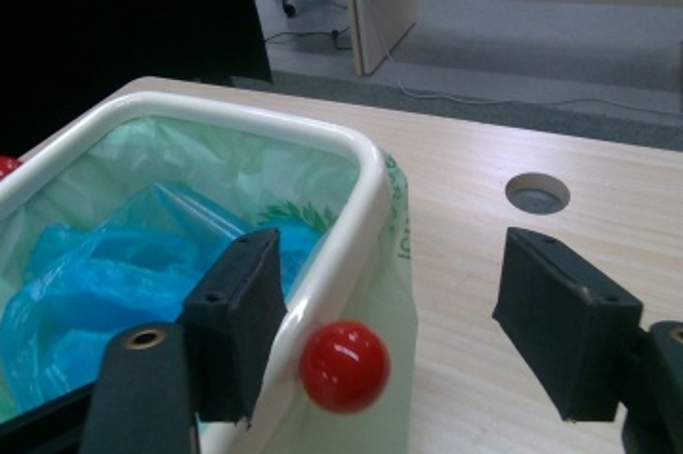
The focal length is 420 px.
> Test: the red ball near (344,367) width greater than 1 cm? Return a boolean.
True
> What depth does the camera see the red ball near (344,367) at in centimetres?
10.9 cm
